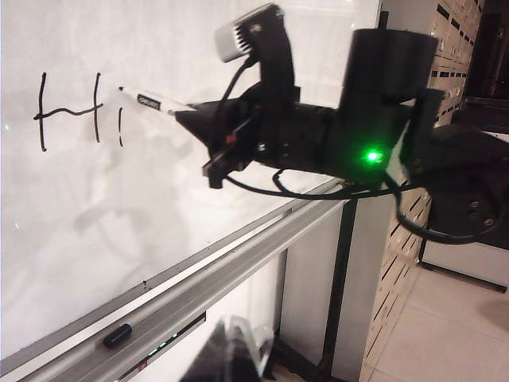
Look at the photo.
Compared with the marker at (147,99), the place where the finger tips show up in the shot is lower.
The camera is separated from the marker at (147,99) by 37.2 centimeters.
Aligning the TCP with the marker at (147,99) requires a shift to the left.
